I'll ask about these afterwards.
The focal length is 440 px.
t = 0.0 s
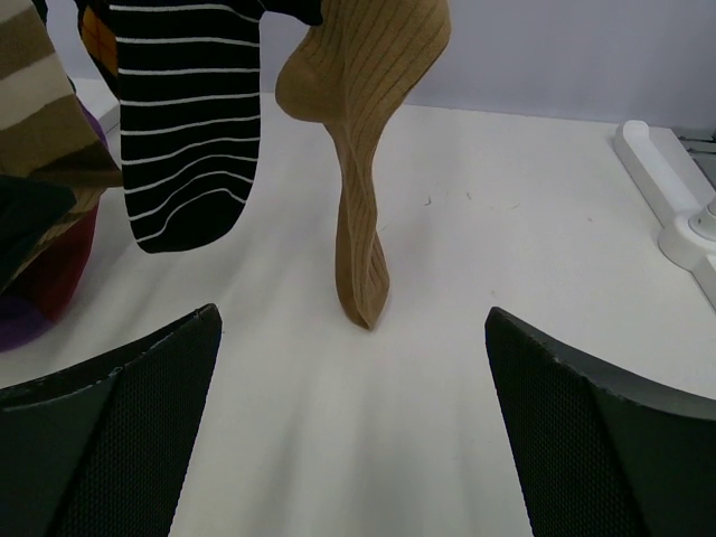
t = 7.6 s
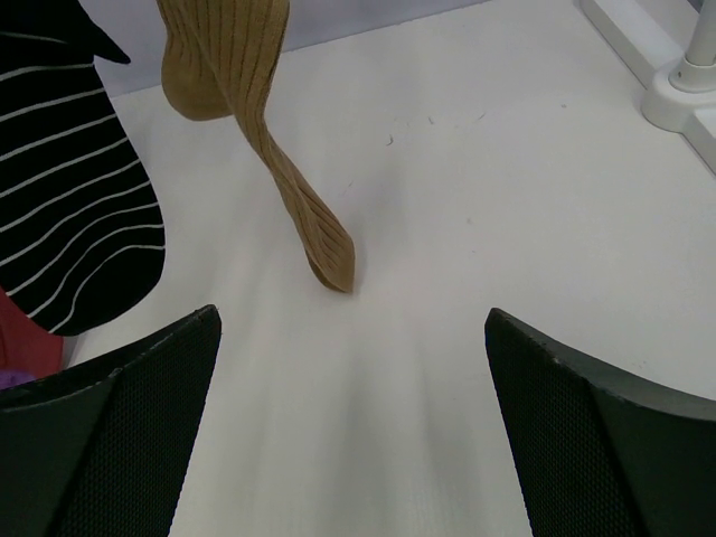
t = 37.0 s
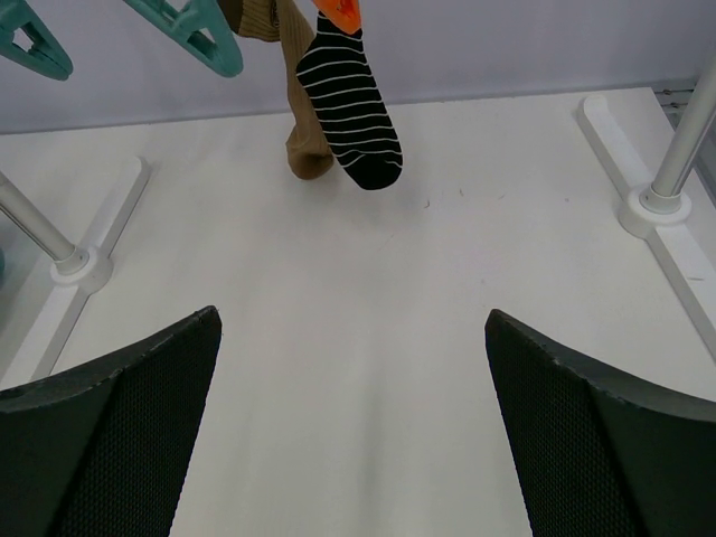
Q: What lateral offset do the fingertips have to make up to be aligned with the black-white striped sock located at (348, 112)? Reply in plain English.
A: 0.8 cm left to line up with the black-white striped sock located at (348, 112).
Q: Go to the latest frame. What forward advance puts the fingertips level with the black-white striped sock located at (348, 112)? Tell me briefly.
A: About 24.3 cm, forward only.
